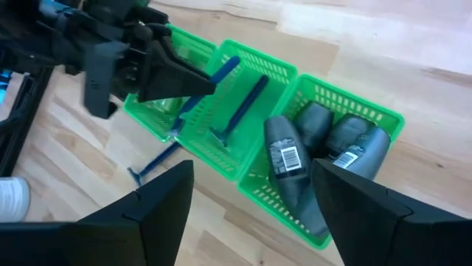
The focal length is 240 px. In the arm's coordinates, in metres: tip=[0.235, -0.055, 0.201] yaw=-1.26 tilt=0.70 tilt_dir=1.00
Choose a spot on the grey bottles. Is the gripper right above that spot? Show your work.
Grey bottles: at (284, 159)
Going straight down, the gripper lands at: (325, 172)
Offset right in the image ≈ -0.030 m
Offset up in the image ≈ 0.013 m
Image right, in the arm's axes = (cos(yaw), sin(yaw)) = (cos(-1.26), sin(-1.26)) = (0.306, -0.952)
Image up, in the arm's axes = (-sin(yaw), cos(yaw)) = (0.952, 0.306)
Move = offset right · image right + offset up · image up = -0.030 · (0.306, -0.952) + 0.013 · (0.952, 0.306) = (0.003, 0.033) m
Goal = tip + move = (0.235, -0.055) + (0.003, 0.033) = (0.238, -0.022) m
Distance to move = √(0.003² + 0.033²) = 0.033 m
Lined up (within 0.02 m)? 0.033 ≥ 0.02, so no
